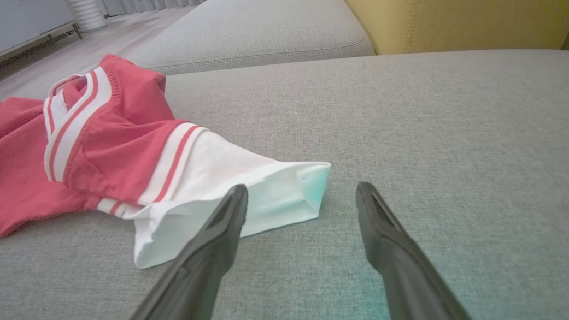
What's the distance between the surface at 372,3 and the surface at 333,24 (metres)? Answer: I get 0.130 metres.
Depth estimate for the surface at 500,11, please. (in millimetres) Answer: About 407 millimetres from the camera.
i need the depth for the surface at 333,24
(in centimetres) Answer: The surface at 333,24 sits about 59.0 centimetres away.
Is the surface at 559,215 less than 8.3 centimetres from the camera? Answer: No.
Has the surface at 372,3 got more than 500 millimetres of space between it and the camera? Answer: Yes.
